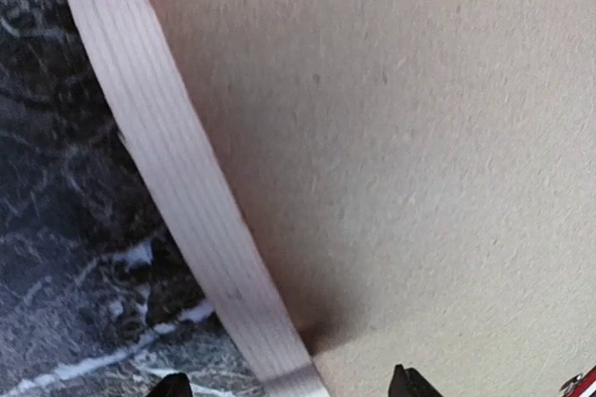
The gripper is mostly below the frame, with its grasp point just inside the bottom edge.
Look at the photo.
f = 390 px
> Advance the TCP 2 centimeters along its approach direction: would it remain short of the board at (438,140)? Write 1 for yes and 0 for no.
1
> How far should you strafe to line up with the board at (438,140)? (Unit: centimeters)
4 centimeters right
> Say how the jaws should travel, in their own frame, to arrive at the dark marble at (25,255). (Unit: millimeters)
75 millimeters left; 33 millimeters up; 12 millimeters forward
